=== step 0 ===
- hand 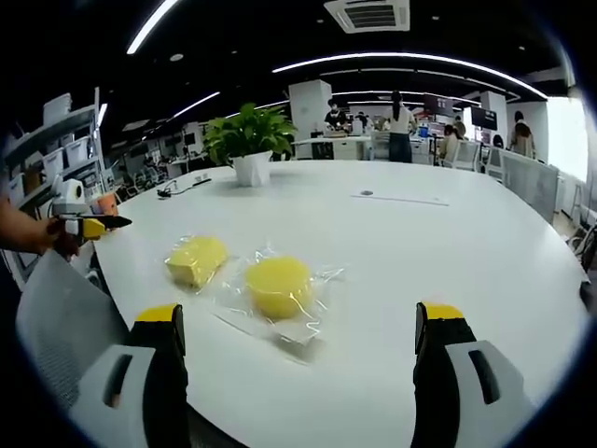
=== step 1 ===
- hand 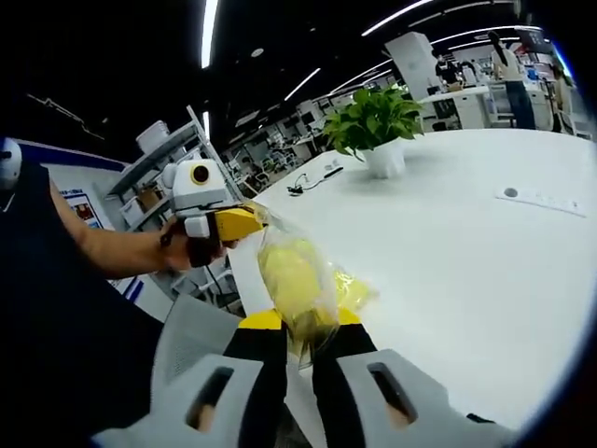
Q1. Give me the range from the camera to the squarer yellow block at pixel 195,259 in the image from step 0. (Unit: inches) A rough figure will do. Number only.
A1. 10

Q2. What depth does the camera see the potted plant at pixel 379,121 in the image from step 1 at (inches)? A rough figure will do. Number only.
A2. 20

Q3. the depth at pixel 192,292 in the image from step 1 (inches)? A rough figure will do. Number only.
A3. 86

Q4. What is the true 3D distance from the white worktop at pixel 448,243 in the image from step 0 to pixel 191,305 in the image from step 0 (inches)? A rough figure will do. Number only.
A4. 17

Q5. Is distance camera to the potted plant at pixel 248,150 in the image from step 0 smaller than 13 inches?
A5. no

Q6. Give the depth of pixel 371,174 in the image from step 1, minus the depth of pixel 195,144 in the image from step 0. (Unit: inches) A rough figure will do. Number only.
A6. -159

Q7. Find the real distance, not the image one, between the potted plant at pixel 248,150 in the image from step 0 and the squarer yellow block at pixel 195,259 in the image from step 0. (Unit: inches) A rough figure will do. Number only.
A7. 21

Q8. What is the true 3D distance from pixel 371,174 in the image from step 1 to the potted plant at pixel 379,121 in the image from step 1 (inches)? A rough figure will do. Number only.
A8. 11

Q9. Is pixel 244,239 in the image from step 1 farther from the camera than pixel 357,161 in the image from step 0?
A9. no

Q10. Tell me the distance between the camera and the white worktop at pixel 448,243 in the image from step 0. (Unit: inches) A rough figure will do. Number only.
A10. 11

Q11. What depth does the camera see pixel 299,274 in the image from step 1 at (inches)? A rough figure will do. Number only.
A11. 4

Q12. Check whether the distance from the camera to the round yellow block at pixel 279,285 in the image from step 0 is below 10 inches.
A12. yes

